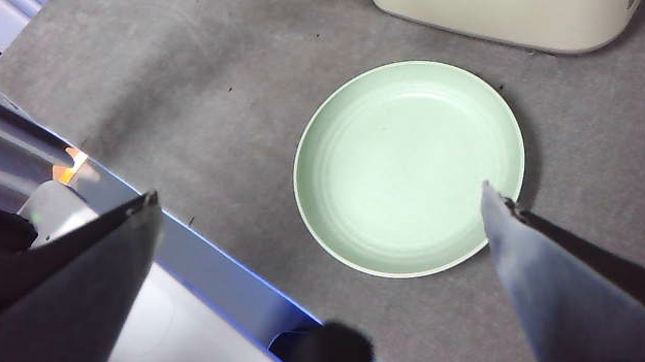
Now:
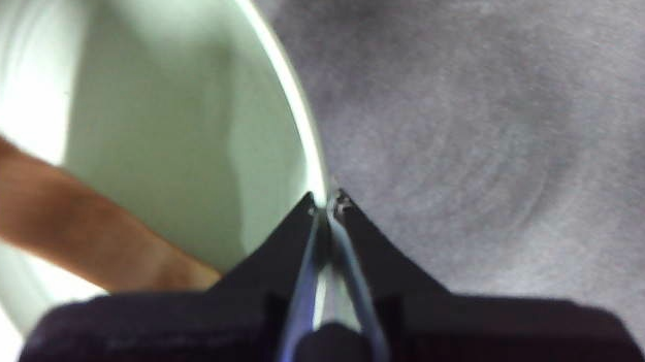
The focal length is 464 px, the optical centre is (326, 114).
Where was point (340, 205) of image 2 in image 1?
on the gripper
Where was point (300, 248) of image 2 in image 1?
on the gripper
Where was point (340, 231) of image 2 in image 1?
on the gripper
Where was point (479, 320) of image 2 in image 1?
on the gripper
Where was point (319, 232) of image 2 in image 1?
on the gripper
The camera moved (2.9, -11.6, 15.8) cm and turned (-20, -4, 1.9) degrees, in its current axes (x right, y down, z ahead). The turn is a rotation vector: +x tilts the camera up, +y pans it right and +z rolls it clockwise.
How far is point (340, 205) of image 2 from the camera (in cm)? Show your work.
Same point in image 1: it moves with the camera, so can't triangulate
Depth ~ 11.8 cm
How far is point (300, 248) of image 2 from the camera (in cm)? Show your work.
Same point in image 1: it moves with the camera, so can't triangulate
Depth ~ 9.6 cm
